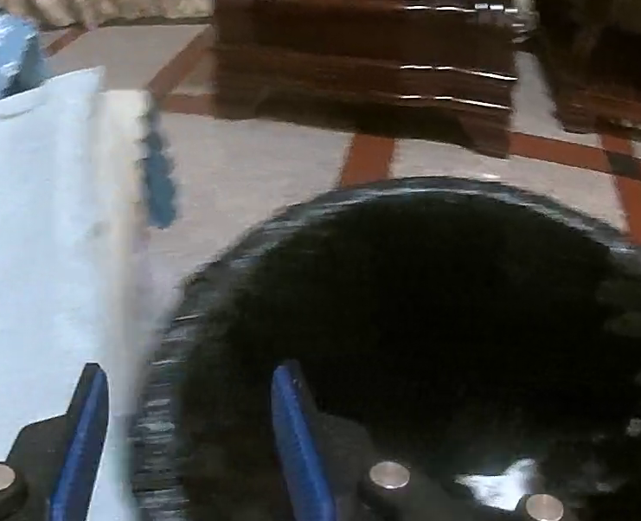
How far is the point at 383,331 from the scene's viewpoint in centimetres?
39.6

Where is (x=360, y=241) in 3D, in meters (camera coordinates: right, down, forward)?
(0.027, -0.012, 0.357)

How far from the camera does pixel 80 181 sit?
38.1cm

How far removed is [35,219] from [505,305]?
0.361 meters

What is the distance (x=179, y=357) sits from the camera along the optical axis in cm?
26.3

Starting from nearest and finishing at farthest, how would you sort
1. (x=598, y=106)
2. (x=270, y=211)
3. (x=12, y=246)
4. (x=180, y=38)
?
1. (x=12, y=246)
2. (x=270, y=211)
3. (x=598, y=106)
4. (x=180, y=38)

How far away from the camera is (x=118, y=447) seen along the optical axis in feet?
0.804

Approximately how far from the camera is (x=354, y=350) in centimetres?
39.3

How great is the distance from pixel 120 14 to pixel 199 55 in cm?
67.7

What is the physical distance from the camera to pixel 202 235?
1.117 meters

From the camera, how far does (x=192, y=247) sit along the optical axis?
3.593 feet

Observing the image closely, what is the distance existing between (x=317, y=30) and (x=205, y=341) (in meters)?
1.098

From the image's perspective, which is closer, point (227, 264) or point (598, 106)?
point (227, 264)

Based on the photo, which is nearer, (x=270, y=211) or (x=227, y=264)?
(x=227, y=264)

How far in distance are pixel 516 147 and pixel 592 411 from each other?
112.2 cm

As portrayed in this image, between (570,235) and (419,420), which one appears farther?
(419,420)

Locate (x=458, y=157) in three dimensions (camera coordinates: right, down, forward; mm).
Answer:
(352, -248, 1290)

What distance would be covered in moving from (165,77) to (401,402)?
154.6 cm

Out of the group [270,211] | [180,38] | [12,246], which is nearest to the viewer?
[12,246]

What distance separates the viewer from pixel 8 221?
1.231 feet

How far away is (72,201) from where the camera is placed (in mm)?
362

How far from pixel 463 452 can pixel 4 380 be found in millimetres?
366

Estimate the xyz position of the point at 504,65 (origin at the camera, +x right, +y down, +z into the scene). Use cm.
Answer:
(45.7, -44.4, 115.3)
